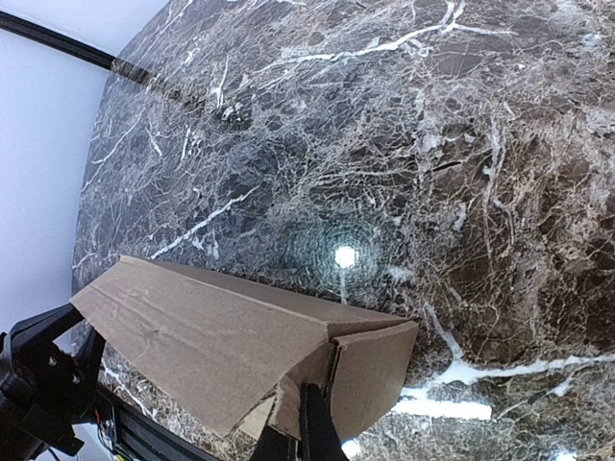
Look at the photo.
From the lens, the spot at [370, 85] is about 21 cm away.
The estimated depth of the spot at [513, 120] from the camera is 15 cm.
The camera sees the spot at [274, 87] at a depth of 27 cm.
